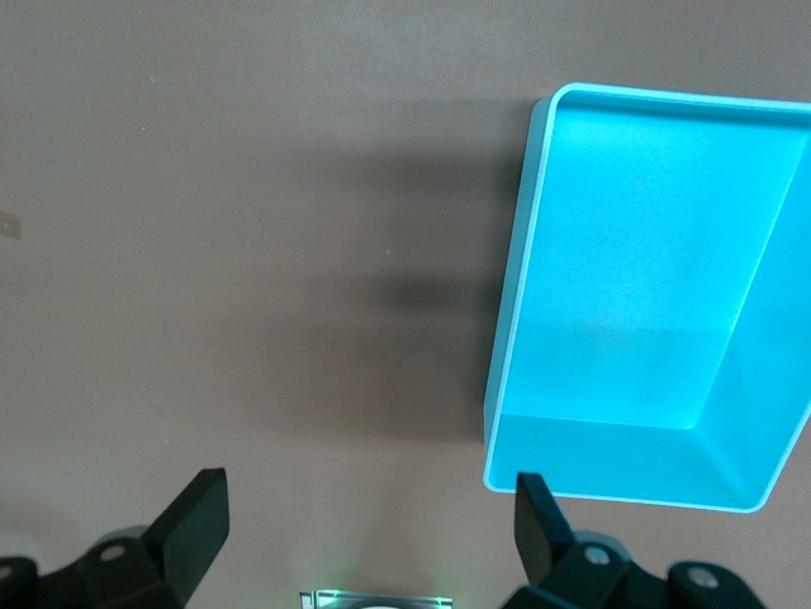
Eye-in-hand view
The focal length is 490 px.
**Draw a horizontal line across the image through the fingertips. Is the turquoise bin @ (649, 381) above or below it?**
above

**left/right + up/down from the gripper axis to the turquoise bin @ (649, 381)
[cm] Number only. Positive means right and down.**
[25.0, 5.0]

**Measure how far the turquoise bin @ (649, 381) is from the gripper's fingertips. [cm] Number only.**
40.1

